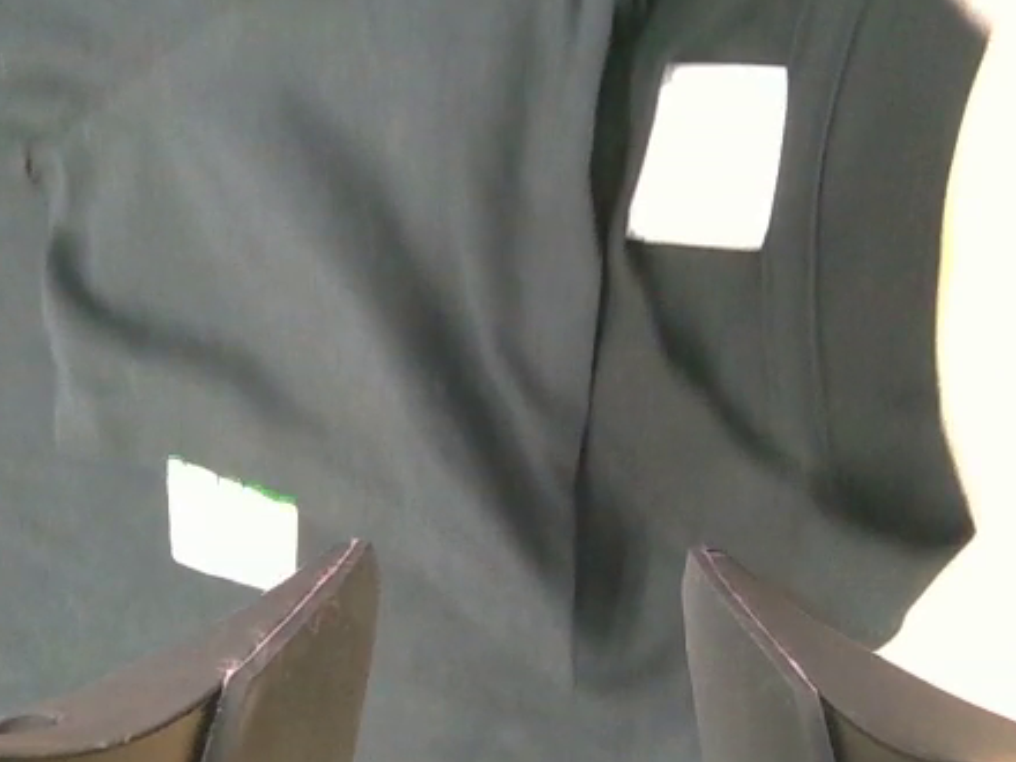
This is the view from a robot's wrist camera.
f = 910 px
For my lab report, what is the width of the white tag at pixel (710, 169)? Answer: 1.1 inches
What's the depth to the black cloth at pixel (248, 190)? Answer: 9.4 inches
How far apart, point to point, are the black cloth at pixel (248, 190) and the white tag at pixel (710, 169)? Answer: 4.9 inches
